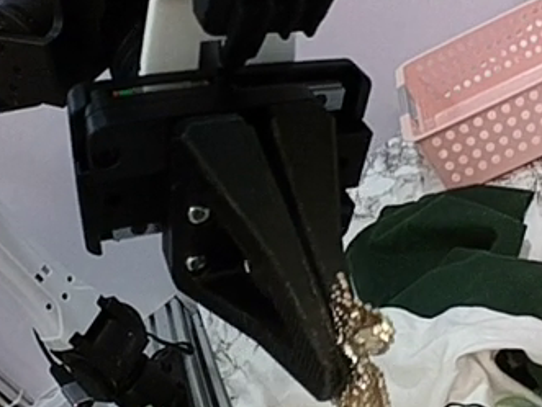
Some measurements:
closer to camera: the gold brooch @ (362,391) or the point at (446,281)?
The gold brooch @ (362,391) is closer to the camera.
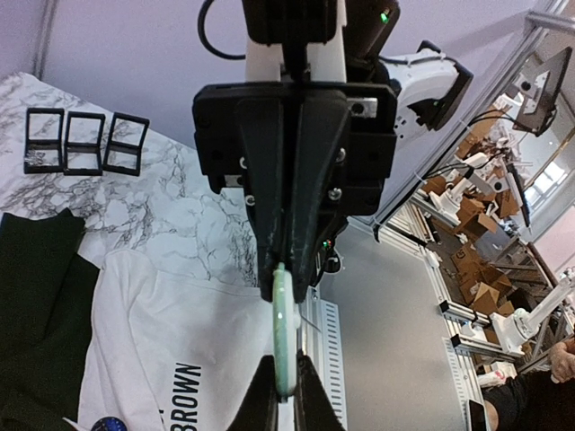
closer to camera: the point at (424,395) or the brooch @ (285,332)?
The brooch @ (285,332) is closer to the camera.
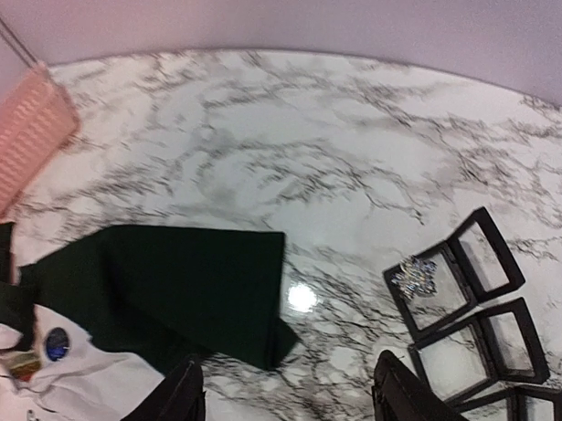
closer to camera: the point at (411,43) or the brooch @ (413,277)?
The brooch @ (413,277) is closer to the camera.
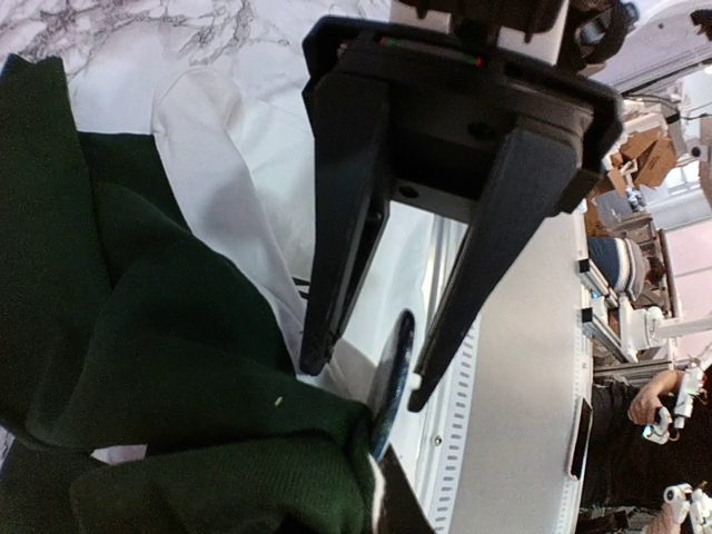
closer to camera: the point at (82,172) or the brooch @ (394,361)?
The brooch @ (394,361) is closer to the camera.
